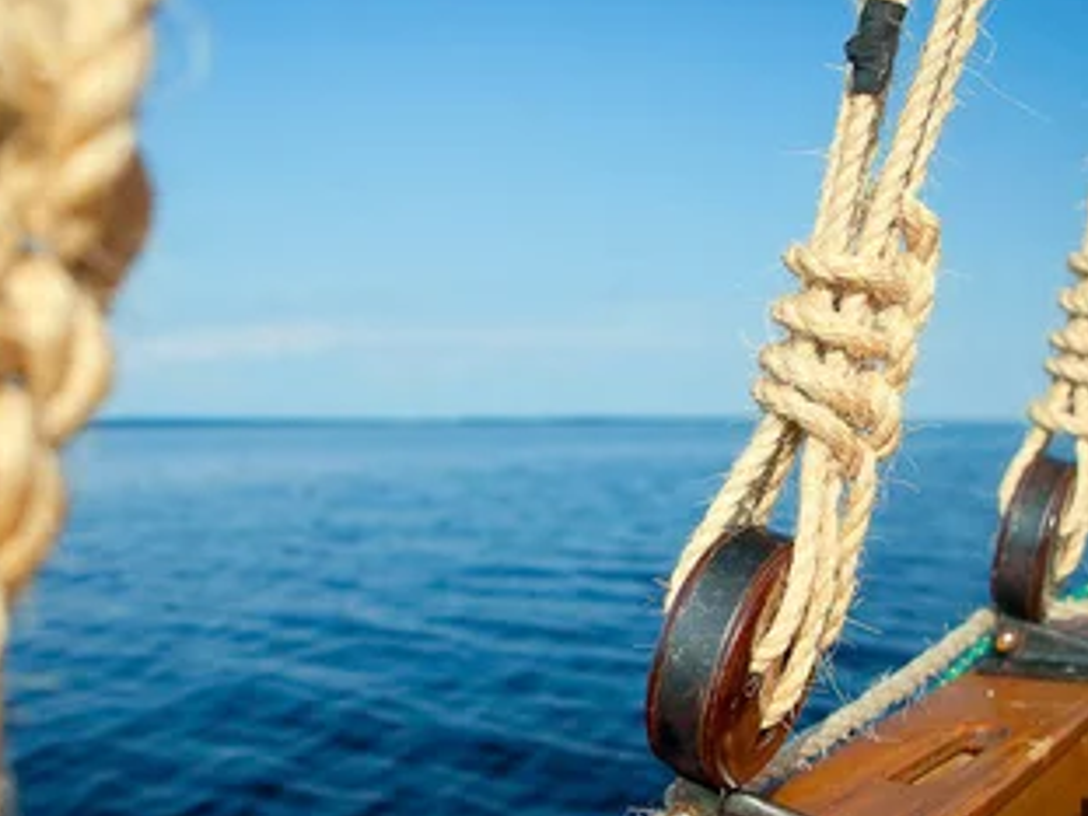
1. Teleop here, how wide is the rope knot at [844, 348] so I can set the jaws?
10.2 cm.
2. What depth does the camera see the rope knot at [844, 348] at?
64.7 cm.
